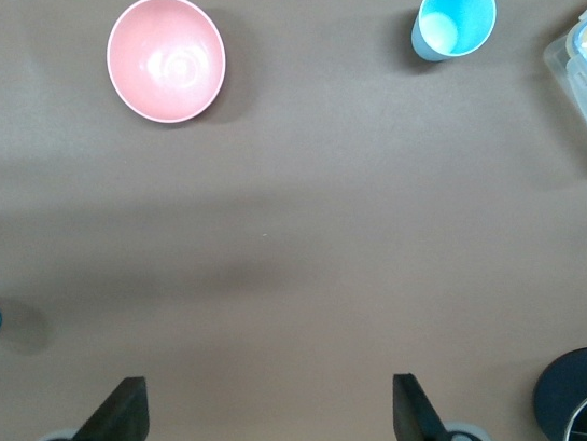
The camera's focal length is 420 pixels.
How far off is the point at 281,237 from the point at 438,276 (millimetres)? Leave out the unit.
214

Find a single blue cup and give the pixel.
455,16

